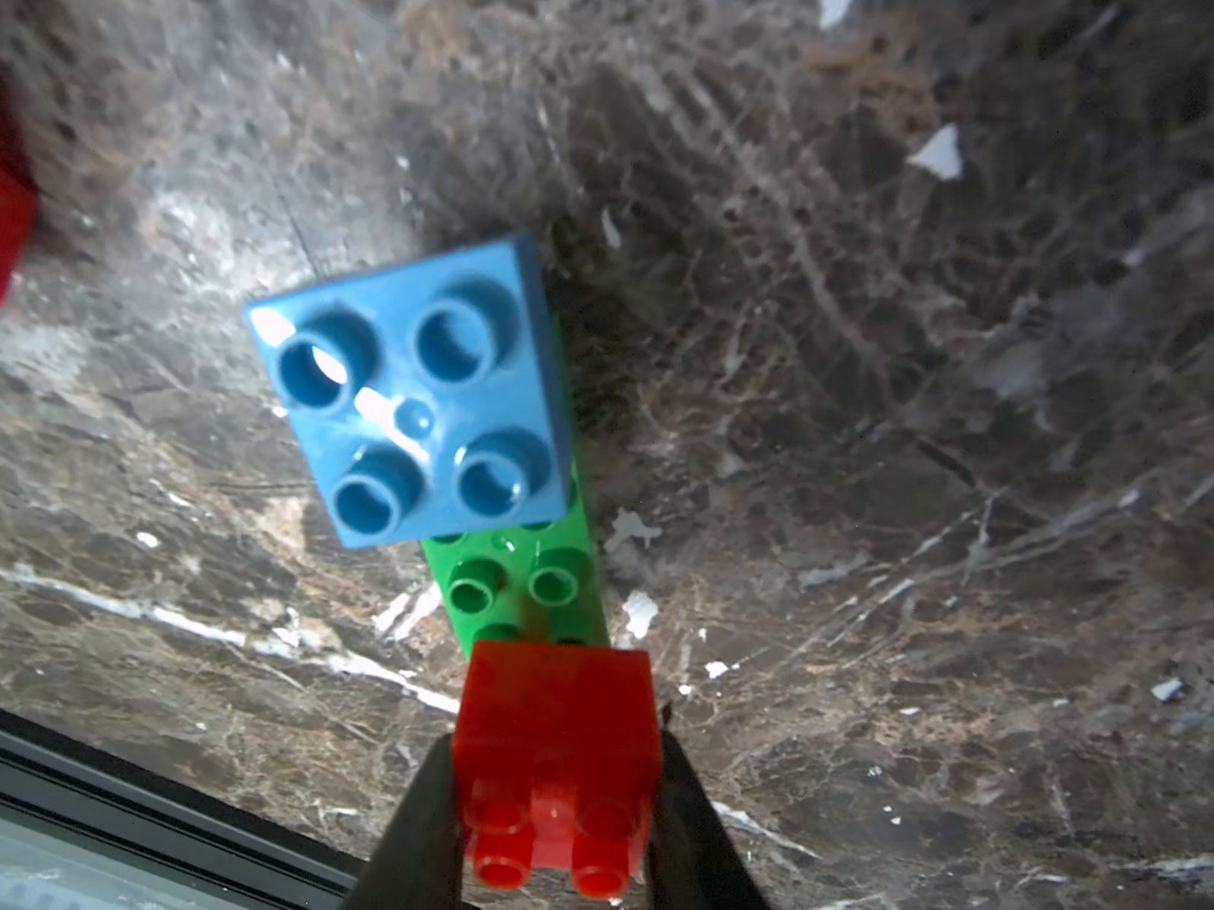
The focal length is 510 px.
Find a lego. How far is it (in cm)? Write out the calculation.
Pixel: (555, 737)
Opposite edges: (453, 760), (659, 778)
Apparent span = √((659 - 453)² + (778 - 760)²) = 207 px
Physical span ≈ 3.2 cm
Distance = focal length × physical span / apparent span = 510 × 3.2 / 207 = 7.9 cm
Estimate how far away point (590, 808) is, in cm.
7.7
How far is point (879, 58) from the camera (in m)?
0.074
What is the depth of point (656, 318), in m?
0.093
